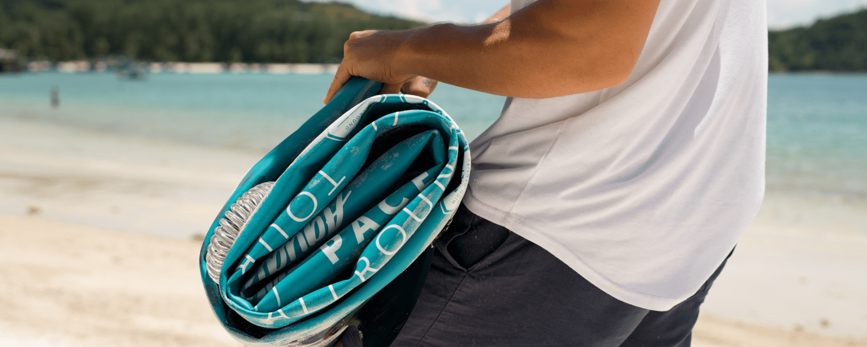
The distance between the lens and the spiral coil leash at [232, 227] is seventy-nine centimetres.
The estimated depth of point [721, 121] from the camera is eighty-one centimetres.
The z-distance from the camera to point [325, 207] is seventy-nine centimetres.
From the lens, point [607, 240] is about eighty-one centimetres away.
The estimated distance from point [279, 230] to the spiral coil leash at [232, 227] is six centimetres.
